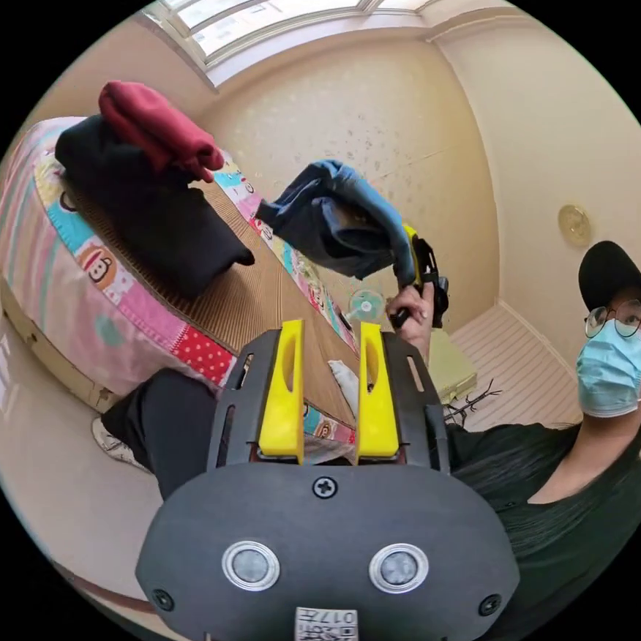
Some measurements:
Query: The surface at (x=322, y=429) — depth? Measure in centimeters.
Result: around 60.3 cm
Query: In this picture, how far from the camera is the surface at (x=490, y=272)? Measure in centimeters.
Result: around 220.9 cm
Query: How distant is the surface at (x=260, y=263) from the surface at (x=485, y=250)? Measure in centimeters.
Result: around 267.7 cm
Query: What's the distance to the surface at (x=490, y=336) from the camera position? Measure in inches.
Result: around 94.2 in
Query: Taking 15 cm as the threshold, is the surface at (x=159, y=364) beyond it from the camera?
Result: yes
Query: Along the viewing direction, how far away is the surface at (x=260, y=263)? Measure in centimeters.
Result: around 84.8 cm
